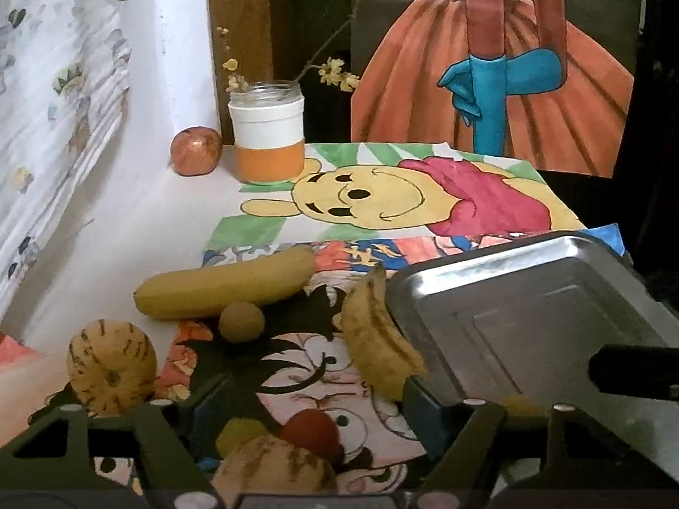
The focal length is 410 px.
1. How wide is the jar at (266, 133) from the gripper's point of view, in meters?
0.078 meters.
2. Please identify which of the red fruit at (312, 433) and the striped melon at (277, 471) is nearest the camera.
The striped melon.
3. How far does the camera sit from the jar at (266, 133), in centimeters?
42.5 centimeters.
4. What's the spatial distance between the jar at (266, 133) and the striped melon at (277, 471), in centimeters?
37.1 centimeters.
